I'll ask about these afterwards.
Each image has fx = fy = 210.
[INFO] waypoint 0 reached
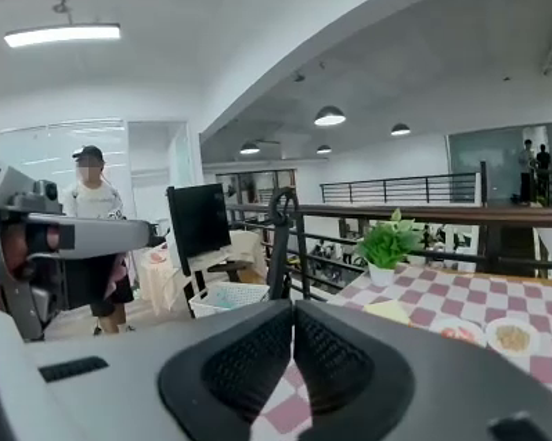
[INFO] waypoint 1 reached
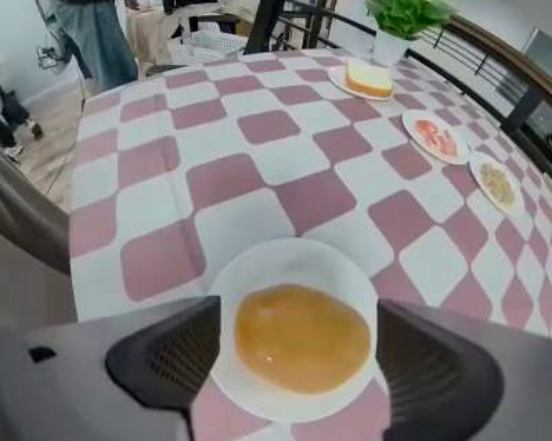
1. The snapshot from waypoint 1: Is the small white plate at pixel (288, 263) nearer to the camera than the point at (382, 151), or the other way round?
small white plate at pixel (288, 263)
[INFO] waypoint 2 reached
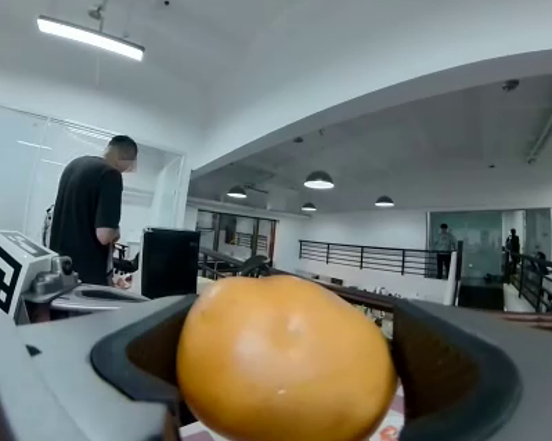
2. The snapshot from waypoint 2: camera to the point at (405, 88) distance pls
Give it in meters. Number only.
0.90
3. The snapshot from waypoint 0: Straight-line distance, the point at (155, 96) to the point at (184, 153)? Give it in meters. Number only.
1.01
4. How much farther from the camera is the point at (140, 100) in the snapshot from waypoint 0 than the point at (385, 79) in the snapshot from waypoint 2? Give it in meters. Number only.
1.57
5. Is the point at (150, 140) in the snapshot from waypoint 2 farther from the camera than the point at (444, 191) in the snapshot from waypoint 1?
yes
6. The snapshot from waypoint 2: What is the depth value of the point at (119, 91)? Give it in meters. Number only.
2.40
